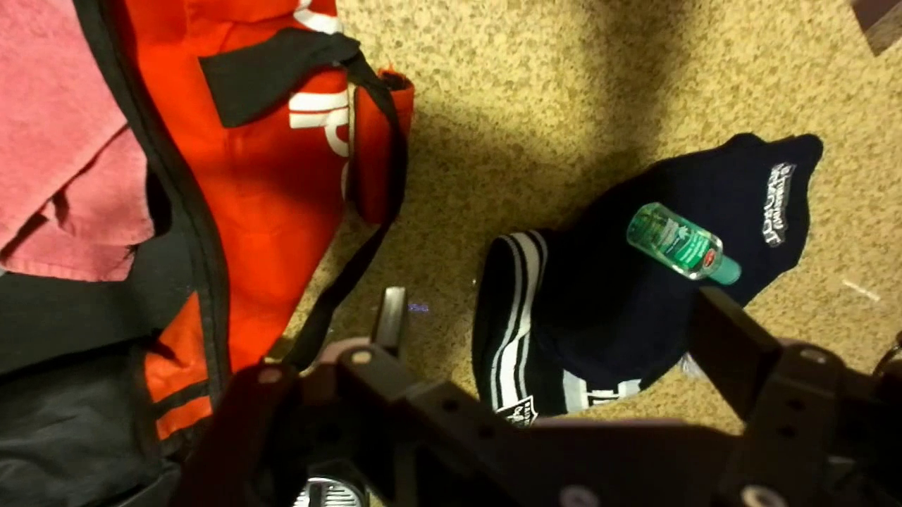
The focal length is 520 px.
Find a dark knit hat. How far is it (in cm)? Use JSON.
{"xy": [620, 296], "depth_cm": 42.2}
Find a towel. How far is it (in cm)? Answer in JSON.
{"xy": [63, 141], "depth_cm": 27.8}
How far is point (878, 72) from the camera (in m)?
0.420
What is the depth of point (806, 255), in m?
0.500
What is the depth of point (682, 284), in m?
0.430
